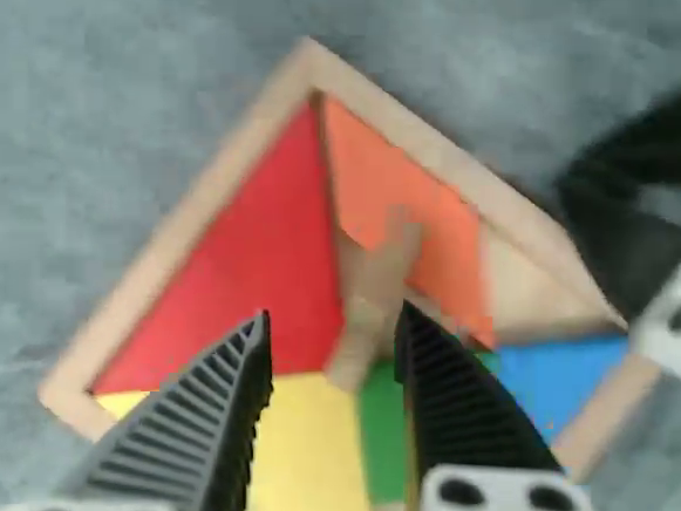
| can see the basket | no |
